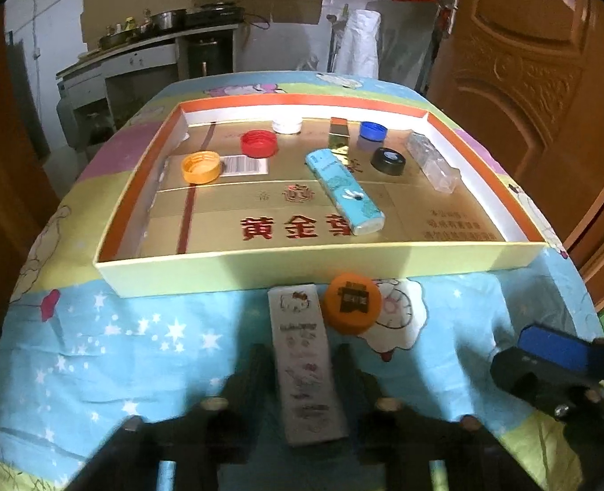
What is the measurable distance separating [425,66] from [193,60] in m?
1.26

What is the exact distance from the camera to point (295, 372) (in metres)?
0.10

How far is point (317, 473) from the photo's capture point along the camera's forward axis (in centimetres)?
8.5

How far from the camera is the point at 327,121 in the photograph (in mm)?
293

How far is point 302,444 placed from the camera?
88mm

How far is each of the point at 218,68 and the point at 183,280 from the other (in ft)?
5.54

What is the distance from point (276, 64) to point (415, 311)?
204.6 centimetres

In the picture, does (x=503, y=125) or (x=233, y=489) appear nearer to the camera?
(x=233, y=489)

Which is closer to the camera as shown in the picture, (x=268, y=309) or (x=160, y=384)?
(x=160, y=384)

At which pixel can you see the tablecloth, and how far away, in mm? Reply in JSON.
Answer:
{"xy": [137, 340], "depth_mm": 116}

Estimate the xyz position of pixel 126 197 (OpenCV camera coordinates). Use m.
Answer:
(-0.111, -0.034, 0.147)

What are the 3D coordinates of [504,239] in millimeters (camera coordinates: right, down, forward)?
(174, -11, 190)

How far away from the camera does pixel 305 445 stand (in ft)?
0.30

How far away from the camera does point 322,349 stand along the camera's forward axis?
0.11m

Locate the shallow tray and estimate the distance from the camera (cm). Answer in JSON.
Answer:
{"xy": [306, 266], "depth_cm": 13.1}

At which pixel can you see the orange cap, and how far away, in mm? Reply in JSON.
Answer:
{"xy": [352, 304], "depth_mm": 128}

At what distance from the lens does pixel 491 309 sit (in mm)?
144

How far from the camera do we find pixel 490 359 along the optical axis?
0.12 metres

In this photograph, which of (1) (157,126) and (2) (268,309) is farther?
(1) (157,126)

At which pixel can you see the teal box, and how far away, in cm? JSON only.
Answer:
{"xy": [344, 193], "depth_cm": 18.0}

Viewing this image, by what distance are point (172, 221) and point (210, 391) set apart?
0.11 meters
